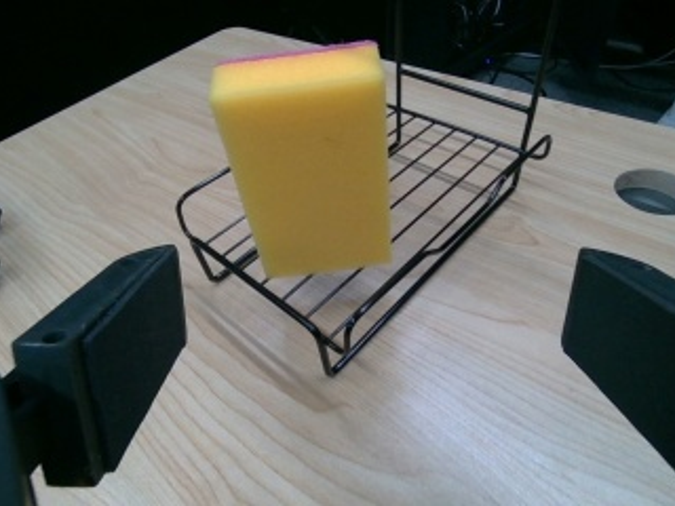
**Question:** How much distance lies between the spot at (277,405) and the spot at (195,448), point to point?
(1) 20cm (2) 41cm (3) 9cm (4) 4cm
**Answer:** (4)

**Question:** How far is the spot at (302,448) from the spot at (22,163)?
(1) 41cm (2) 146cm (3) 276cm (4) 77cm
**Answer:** (1)

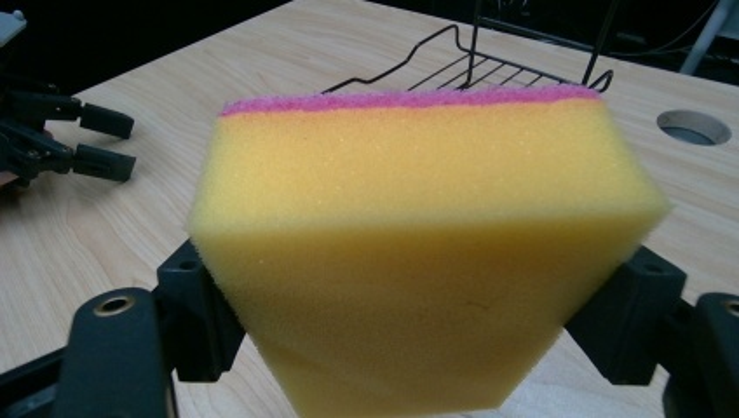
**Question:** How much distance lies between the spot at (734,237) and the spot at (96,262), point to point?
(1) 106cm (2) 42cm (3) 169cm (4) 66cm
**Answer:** (2)

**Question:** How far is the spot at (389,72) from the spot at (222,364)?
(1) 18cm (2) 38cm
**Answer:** (2)

